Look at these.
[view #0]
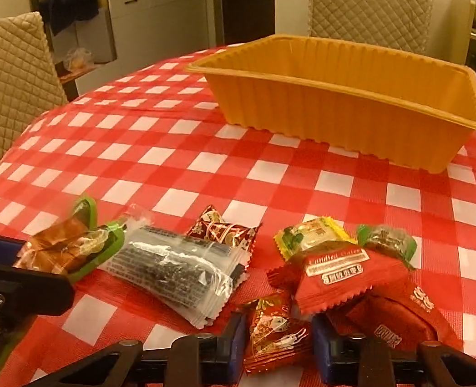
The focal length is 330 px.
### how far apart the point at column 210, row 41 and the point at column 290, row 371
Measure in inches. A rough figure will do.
134 in

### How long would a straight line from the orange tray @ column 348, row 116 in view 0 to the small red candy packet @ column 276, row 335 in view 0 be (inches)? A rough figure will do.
8 in

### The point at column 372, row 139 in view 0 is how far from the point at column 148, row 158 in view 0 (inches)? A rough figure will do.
8 in

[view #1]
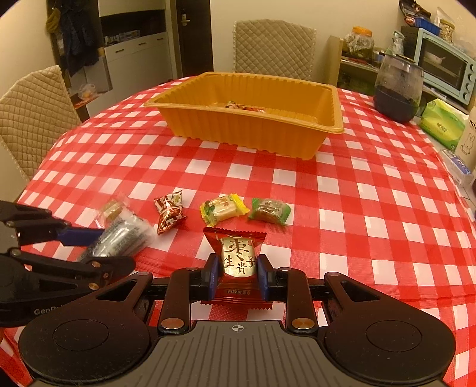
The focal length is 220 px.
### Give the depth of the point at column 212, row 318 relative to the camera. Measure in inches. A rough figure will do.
6 in

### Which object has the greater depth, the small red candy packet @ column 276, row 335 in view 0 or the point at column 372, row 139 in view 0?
The point at column 372, row 139 in view 0

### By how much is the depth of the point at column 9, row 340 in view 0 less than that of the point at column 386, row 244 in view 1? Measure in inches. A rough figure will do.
3 in

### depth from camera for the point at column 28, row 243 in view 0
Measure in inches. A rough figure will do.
5 in

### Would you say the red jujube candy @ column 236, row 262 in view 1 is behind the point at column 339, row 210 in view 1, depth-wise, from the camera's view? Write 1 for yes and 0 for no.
0

